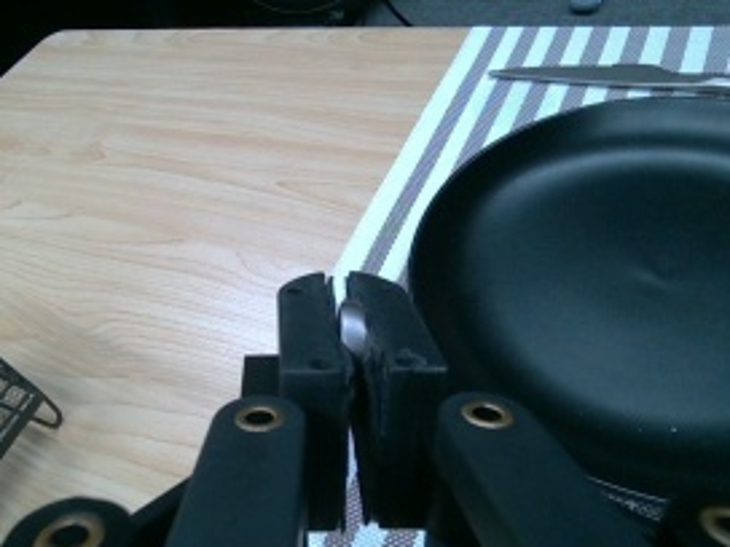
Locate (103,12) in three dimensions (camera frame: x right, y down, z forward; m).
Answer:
(-0.674, -0.677, 1.434)

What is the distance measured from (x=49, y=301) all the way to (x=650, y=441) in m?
0.339

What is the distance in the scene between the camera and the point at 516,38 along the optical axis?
1.393 ft

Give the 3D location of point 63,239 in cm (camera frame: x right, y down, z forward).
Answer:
(-21.6, -2.4, 39.5)

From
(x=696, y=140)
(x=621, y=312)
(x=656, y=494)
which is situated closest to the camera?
(x=656, y=494)

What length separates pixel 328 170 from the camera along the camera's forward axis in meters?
0.381

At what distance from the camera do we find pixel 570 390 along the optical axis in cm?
25.0

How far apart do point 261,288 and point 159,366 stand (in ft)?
0.234

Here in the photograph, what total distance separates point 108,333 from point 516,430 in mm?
313

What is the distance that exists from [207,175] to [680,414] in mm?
310

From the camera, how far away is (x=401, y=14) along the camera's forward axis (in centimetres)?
173.5

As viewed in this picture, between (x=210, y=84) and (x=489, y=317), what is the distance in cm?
33.0

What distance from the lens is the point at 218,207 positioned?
380 millimetres

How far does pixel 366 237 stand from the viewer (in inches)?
13.32

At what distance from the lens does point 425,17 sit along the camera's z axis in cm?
169.5

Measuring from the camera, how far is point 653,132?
0.317 m

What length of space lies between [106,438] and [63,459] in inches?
0.99

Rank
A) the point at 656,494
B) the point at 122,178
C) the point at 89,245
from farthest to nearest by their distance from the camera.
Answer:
the point at 122,178 → the point at 89,245 → the point at 656,494

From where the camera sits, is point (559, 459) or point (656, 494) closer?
point (559, 459)

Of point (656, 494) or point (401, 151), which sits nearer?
point (656, 494)

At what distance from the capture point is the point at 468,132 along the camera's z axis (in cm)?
37.5

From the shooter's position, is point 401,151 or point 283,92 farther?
point 283,92

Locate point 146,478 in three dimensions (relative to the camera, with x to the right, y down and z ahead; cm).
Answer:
(-10.5, 9.9, 26.8)
